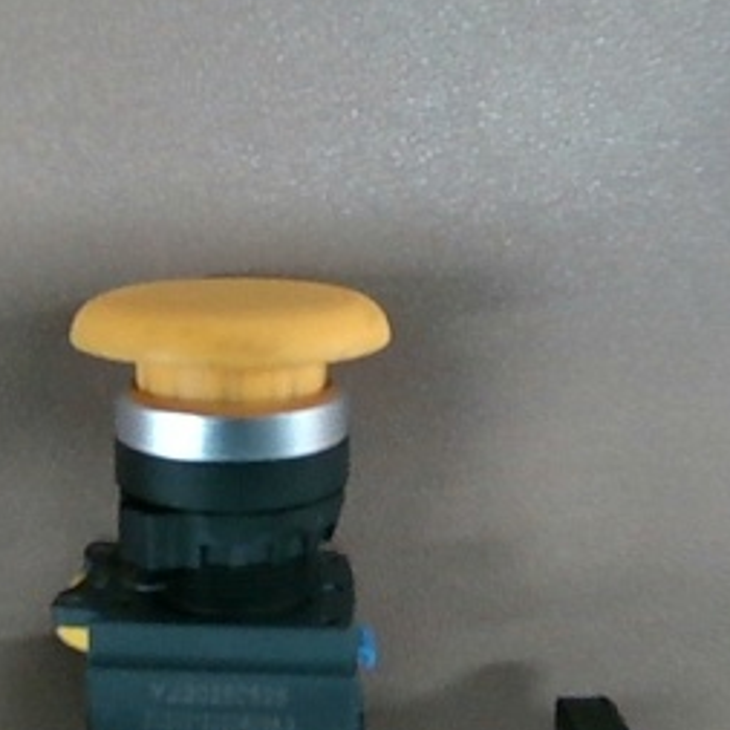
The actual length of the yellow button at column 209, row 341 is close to 1.5 inches.
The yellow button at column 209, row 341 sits 5.2 inches from the camera.
